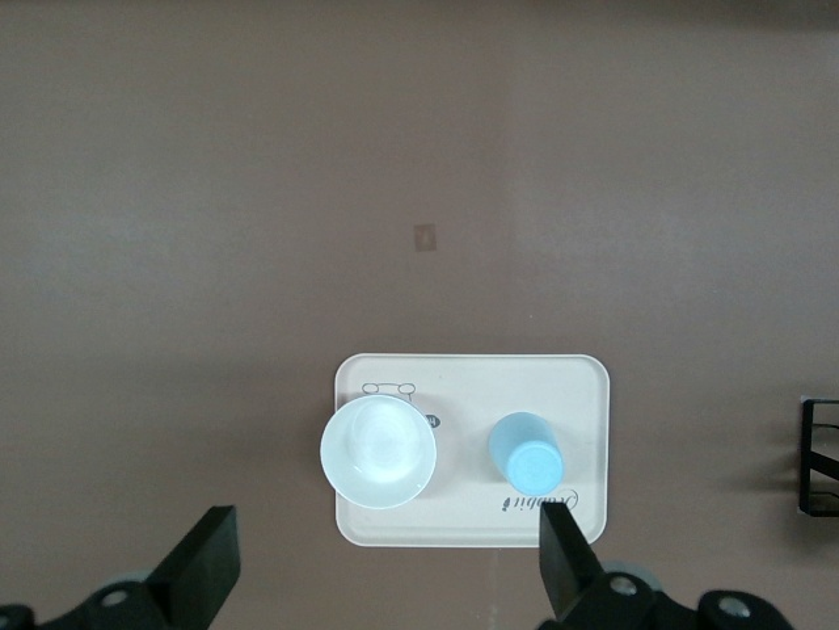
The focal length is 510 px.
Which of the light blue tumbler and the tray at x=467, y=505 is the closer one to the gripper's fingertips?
The light blue tumbler

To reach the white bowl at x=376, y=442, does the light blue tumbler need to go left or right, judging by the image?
Left

